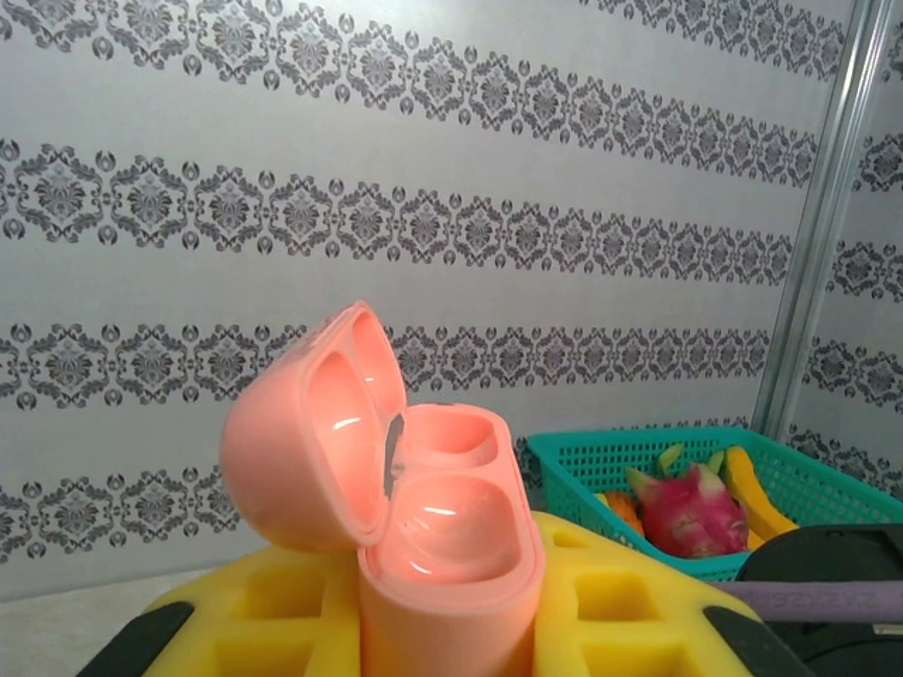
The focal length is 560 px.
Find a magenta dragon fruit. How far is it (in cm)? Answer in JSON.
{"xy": [692, 515], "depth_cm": 55.2}
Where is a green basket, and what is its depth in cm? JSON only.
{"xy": [582, 464], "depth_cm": 68.2}
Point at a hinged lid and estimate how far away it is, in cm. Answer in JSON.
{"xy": [312, 430], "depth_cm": 5.3}
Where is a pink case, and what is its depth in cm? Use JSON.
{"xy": [438, 553], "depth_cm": 6.8}
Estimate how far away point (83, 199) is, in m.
0.421
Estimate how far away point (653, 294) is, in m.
0.692
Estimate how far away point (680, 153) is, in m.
0.654
